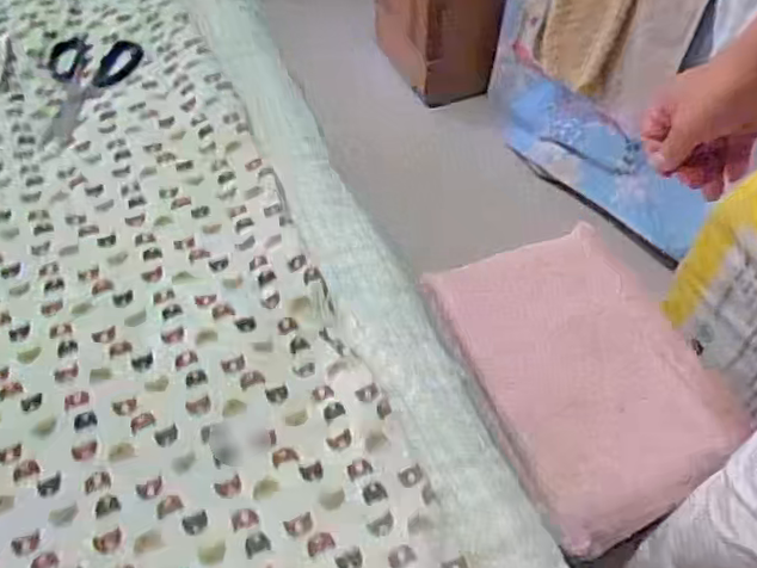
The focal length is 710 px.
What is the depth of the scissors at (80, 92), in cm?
78.9
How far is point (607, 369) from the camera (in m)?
0.753
